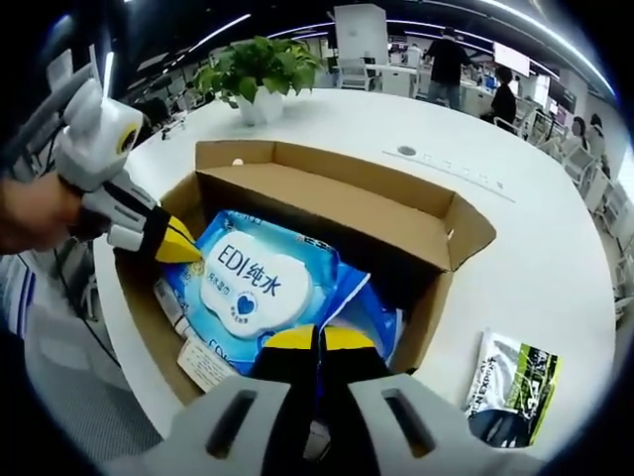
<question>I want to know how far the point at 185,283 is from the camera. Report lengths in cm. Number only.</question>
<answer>16.6</answer>
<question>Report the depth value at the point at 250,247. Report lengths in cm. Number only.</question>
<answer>16.8</answer>
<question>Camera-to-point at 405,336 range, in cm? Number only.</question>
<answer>11.6</answer>
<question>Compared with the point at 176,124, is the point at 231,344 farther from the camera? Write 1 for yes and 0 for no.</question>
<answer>0</answer>
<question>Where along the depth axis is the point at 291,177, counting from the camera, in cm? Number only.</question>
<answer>26.0</answer>
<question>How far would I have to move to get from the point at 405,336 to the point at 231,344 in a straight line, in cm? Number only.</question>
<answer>12.1</answer>
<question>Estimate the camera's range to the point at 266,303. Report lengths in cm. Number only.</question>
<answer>13.5</answer>
